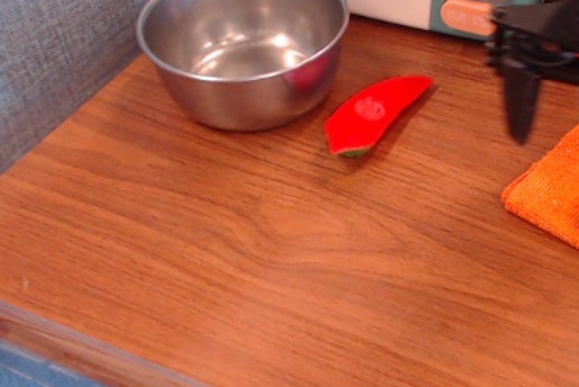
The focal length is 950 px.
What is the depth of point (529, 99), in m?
0.46
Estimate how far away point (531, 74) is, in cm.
44.3
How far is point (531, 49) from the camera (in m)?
0.45
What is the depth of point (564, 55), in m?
0.45
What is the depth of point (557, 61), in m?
0.45
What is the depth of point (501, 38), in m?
0.45
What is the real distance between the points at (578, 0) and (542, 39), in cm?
4.7
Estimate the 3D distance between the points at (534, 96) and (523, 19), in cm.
4.5
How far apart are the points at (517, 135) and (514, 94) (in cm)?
2.6
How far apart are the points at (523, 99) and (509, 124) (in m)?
0.02
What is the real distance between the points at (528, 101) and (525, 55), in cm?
2.3
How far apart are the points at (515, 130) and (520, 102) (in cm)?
1.9
